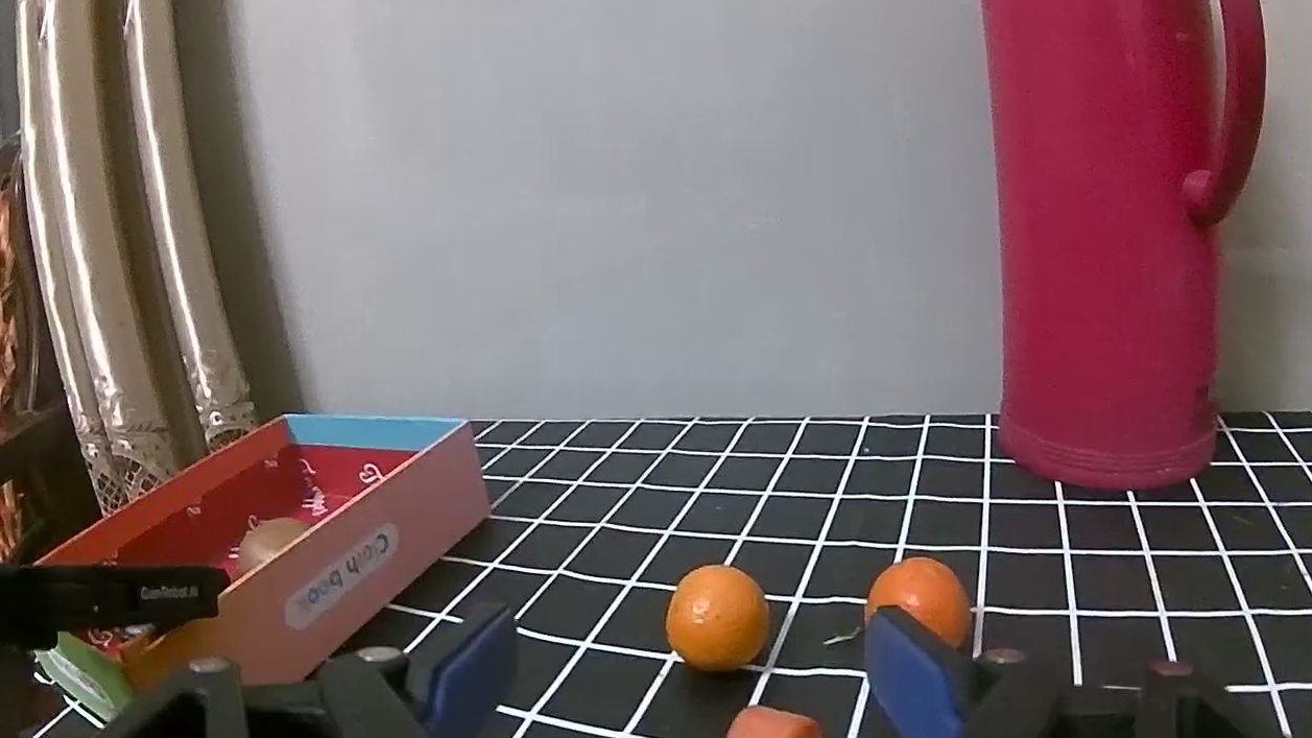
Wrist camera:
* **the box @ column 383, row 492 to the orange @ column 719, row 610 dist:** 18 cm
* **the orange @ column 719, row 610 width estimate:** 4 cm
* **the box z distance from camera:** 35 cm
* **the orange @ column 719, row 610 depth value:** 27 cm
